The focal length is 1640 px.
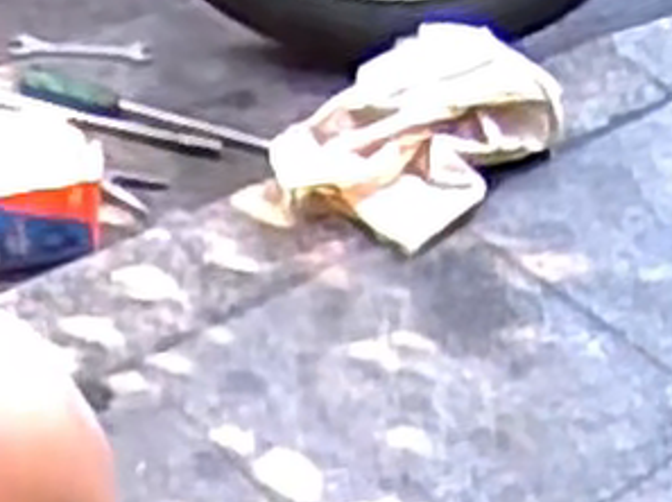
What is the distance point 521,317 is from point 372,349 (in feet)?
0.376

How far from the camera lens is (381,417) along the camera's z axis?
1118mm

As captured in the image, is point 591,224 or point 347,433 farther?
point 591,224

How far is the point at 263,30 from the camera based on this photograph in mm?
1535

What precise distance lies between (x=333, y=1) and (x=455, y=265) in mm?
391

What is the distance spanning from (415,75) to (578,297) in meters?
0.249

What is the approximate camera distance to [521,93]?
1333 millimetres

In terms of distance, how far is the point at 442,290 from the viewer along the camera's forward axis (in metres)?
1.223

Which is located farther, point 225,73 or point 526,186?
point 225,73

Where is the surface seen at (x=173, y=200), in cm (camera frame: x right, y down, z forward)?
(-13.1, -4.1, 132.9)

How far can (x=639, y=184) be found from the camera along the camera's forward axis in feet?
4.386

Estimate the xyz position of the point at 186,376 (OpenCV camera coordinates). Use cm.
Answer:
(-10.2, 8.6, 114.1)

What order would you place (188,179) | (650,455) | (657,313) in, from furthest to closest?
(188,179) > (657,313) > (650,455)

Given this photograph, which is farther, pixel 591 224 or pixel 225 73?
pixel 225 73

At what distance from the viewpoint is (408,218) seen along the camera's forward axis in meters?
1.279

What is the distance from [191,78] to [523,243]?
0.387 metres

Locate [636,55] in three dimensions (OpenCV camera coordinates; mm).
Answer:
(278, -180, 1493)

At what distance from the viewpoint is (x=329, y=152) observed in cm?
130.6

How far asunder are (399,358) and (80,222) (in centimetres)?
27.1

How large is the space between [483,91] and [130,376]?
387 mm

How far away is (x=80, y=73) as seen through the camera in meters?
1.458

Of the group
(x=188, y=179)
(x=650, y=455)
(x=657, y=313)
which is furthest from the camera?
(x=188, y=179)

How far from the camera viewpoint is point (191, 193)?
4.375 ft
